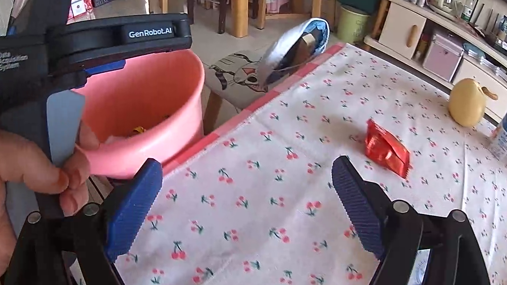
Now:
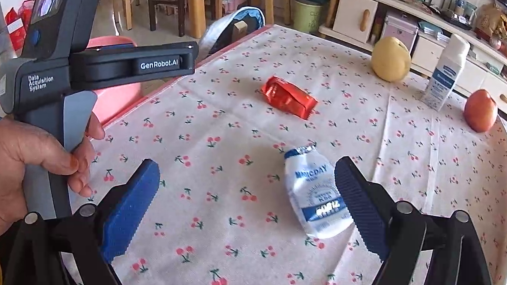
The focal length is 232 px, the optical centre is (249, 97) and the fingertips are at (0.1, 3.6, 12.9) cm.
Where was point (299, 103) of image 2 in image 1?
[398, 158]
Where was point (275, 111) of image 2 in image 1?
[373, 165]
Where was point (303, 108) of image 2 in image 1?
[402, 164]
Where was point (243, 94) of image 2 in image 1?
[337, 140]
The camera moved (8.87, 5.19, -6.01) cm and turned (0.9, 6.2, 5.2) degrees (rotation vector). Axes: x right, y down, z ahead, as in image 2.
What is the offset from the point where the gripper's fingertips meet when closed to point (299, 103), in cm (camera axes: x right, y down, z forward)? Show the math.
Same point in image 1: (398, 158)
Lens distortion: too large to triangulate
Depth ~ 29.6 cm
Right of the camera = (x - centre x) * depth / focal length = (299 - 249) * 29.6 / 232 = 6.4 cm
Down from the camera = (y - centre y) * depth / focal length = (103 - 97) * 29.6 / 232 = 0.8 cm
From the fingertips = (right, down, depth) - fingertips = (6.4, 0.8, 29.6) - (0.1, 3.6, 12.9) = (6.3, -2.8, 16.7) cm
Would closing now pinch that exact spot? no
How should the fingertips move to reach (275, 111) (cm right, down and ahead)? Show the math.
Same point in image 1: (373, 165)
Lens distortion: too large to triangulate
Depth ~ 30.3 cm
Right of the camera = (x - centre x) * depth / focal length = (275 - 249) * 30.3 / 232 = 3.4 cm
Down from the camera = (y - centre y) * depth / focal length = (111 - 97) * 30.3 / 232 = 1.8 cm
From the fingertips = (right, down, depth) - fingertips = (3.4, 1.8, 30.3) - (0.1, 3.6, 12.9) = (3.3, -1.8, 17.4) cm
Would closing now pinch that exact spot? no
